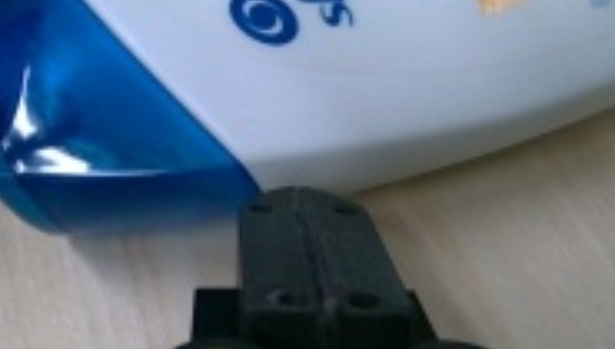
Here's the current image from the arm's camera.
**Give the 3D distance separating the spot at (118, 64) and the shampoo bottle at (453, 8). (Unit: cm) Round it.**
5

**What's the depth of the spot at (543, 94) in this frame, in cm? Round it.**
11

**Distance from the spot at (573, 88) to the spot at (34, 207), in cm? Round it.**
8

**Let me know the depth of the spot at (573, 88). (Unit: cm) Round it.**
11

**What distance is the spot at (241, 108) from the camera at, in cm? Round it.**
11

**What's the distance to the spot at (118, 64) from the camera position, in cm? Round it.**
10

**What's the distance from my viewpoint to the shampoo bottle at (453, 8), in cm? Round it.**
11

